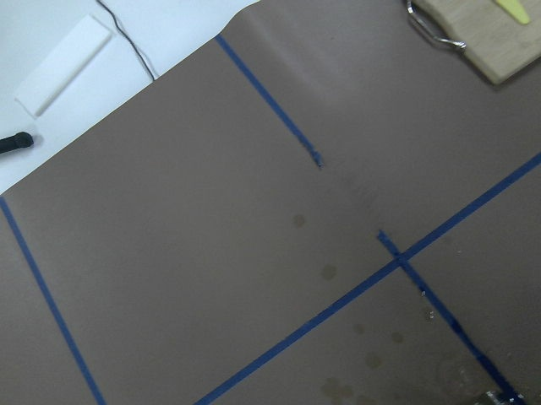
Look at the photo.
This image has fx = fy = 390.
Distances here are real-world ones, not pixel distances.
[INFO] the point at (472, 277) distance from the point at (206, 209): 33 cm
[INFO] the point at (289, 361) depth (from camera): 46 cm
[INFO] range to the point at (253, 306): 48 cm
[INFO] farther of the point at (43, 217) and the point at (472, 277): the point at (43, 217)
